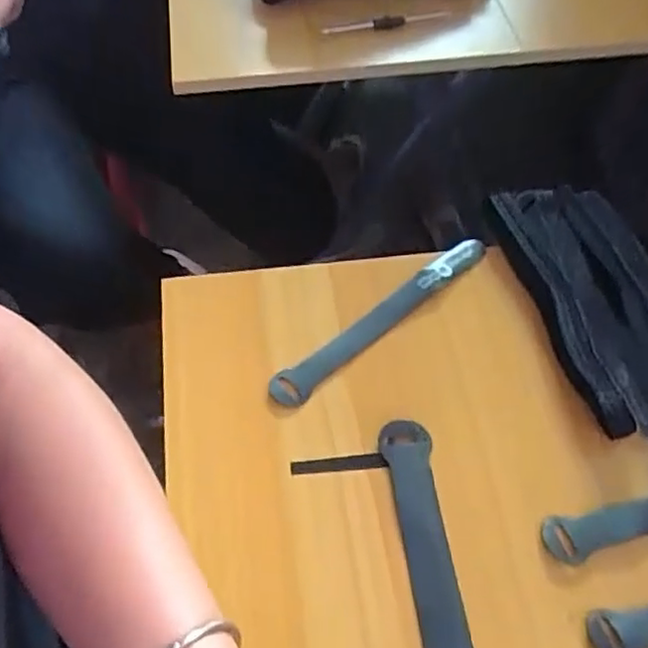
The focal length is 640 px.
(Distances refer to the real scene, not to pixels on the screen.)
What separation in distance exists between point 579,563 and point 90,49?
2.602ft

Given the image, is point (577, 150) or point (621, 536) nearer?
point (621, 536)

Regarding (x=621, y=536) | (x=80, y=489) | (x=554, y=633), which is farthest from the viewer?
(x=621, y=536)

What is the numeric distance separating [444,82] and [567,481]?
57.3 cm

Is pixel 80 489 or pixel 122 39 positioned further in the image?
pixel 122 39

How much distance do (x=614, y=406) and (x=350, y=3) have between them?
0.45 metres

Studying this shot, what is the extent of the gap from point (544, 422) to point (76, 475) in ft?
0.95

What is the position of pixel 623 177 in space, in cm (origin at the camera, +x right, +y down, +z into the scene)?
(36.4, -17.8, 82.7)

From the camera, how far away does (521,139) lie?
2.723 feet

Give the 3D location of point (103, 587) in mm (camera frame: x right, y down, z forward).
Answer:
(-91, 109, 252)

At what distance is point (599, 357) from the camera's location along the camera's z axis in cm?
43.1

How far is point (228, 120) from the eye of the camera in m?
0.85

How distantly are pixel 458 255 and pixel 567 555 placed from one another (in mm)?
225

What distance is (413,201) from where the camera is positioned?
95.2cm

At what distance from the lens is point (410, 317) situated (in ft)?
1.51

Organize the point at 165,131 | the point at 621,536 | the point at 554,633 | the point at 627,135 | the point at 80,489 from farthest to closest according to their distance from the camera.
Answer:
the point at 165,131
the point at 627,135
the point at 621,536
the point at 554,633
the point at 80,489

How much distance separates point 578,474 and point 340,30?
445 millimetres

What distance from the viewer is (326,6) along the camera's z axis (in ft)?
2.04

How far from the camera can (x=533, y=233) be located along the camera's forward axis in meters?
0.50

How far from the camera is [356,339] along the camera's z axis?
446mm

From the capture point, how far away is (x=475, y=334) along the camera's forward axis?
0.45m

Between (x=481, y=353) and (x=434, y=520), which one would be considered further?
(x=481, y=353)

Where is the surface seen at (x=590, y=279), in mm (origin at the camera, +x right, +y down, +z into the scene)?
(188, -31, 474)
